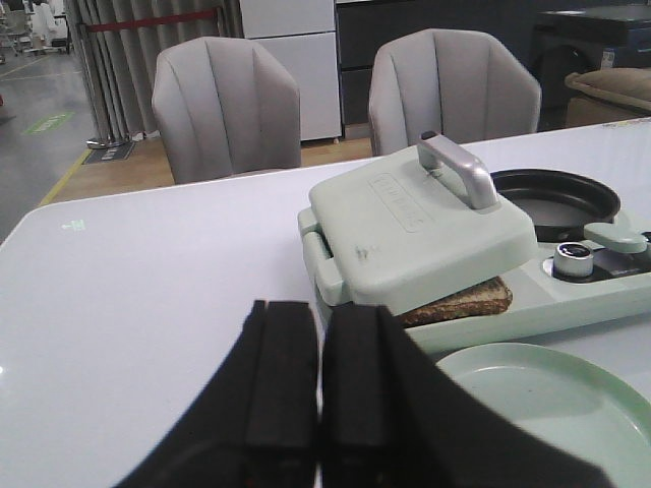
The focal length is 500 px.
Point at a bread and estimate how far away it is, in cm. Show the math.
Location: (489, 297)
Opposite edges: (415, 326), (509, 290)
Size in pixels = sqrt((509 - 415)^2 + (326 - 290)^2) = 101 px
True size ≈ 8.5 cm
Distance from the camera = focal length * true size / size in pixels = 500 * 8.5 / 101 = 42.1 cm
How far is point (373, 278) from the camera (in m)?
0.409
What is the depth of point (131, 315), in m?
0.568
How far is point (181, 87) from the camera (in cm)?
164.6
